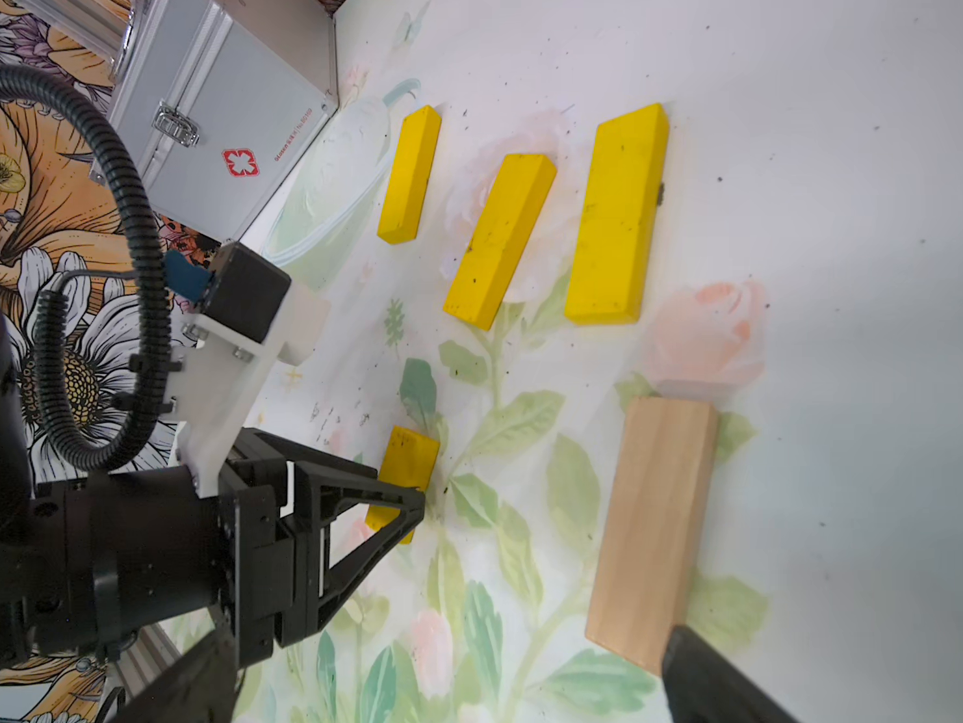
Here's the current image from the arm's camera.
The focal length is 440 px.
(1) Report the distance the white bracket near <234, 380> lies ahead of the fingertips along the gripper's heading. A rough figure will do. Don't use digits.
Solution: eleven centimetres
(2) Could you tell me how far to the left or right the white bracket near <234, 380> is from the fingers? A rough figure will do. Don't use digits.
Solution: left nine centimetres
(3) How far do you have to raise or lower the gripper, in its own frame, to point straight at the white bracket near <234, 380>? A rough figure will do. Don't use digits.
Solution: up one centimetre
